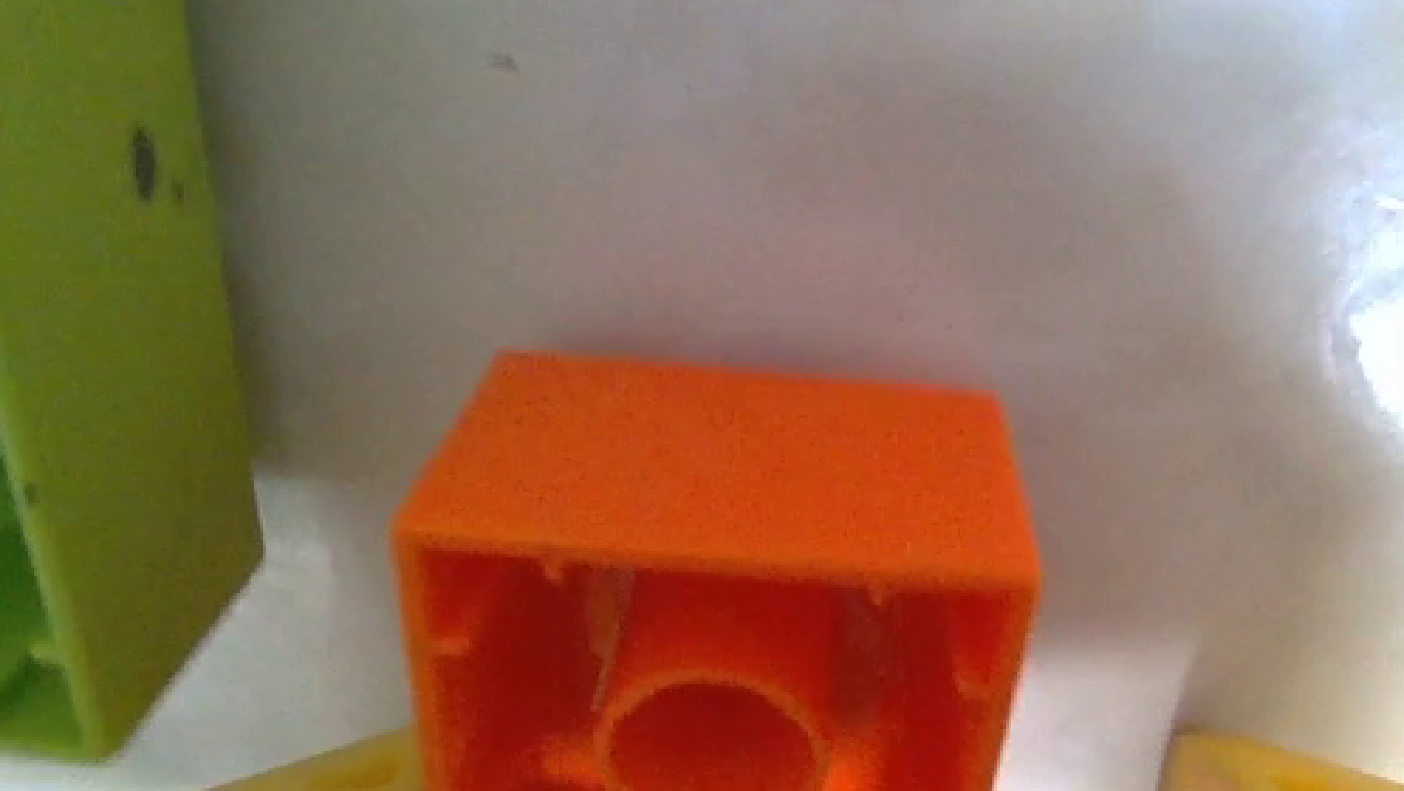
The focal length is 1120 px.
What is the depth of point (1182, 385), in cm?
7.5
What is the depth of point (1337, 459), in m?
0.077
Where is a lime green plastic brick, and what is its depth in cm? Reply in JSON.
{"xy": [103, 509], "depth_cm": 5.8}
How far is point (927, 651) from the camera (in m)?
0.069
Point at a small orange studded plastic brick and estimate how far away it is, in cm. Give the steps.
Location: (724, 605)
Opposite edges: (419, 699), (1009, 699)
Size in the image = 1009 − 419 = 590 px
Actual size ≈ 3.2 cm
Distance = focal length × actual size / size in the image = 1120 × 3.2 / 590 = 6.1 cm
